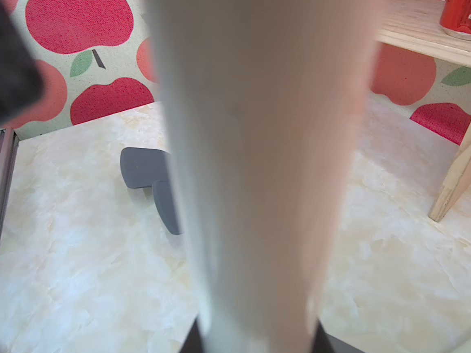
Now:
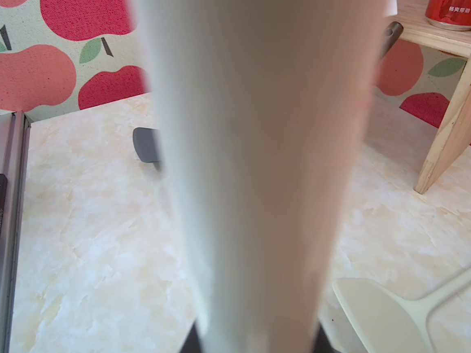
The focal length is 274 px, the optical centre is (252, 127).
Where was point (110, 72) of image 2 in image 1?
[102, 85]
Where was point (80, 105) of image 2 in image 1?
[72, 120]
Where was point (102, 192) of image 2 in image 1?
[86, 221]
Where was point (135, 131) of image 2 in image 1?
[124, 151]
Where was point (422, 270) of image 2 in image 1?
[441, 319]
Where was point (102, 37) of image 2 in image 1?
[93, 49]
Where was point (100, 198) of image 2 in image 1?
[83, 227]
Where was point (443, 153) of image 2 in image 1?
[462, 178]
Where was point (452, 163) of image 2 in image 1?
out of view
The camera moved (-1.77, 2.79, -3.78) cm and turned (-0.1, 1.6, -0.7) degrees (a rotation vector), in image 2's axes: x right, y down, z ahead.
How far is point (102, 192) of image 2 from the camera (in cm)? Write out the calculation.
Same point in image 1: (86, 221)
Lens distortion: small, but non-square pixels can throw off triangulation
Estimated depth ≈ 42.0 cm
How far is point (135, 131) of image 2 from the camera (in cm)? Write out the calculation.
Same point in image 1: (124, 151)
Lens distortion: small
Corrected for the turn = (124, 151) rotated by (0.1, -1.6, 0.7) degrees = (114, 149)
Parallax in x = 114 - 135 = -21 px
Pixels from centre = 114 - 252 = -138 px
Depth = (focal length * move right - pixels from centre * move ahead) / parallax = (274 * (-1.77) - (-138) * (-3.78)) / (-21) = (-484.98 - 521.64) / (-21) = -1006.62 / (-21) = 47.9 cm
